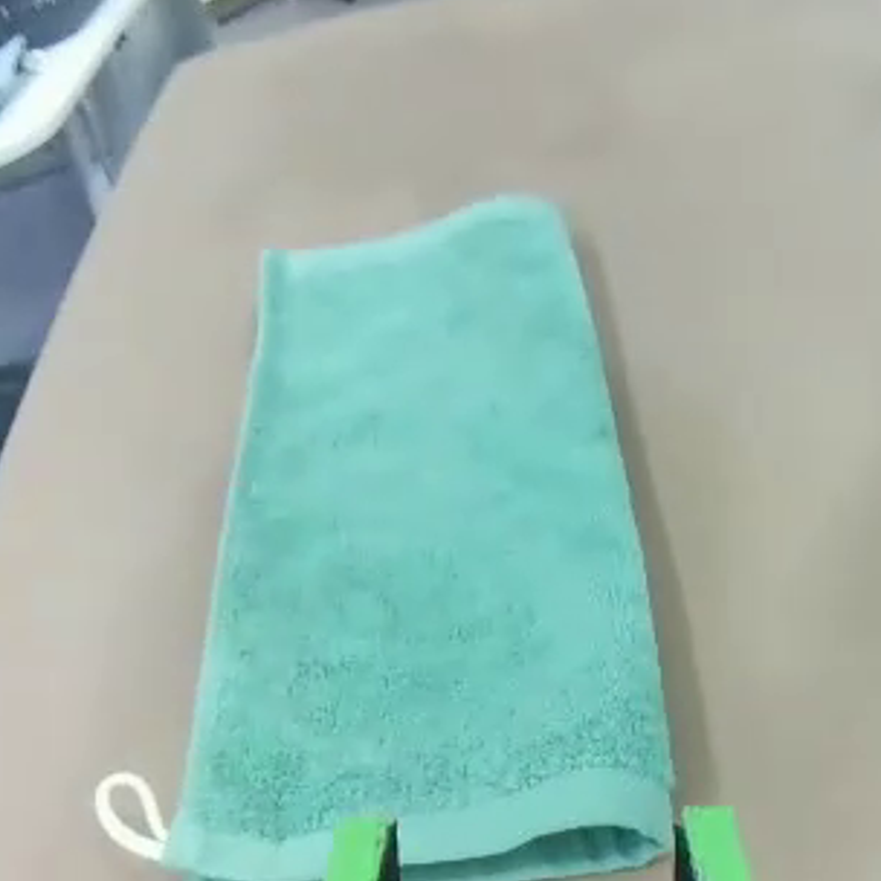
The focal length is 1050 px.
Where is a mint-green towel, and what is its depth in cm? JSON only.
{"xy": [430, 659], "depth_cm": 38.1}
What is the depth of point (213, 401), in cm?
50.0
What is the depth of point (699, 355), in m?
0.461
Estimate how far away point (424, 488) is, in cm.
43.5
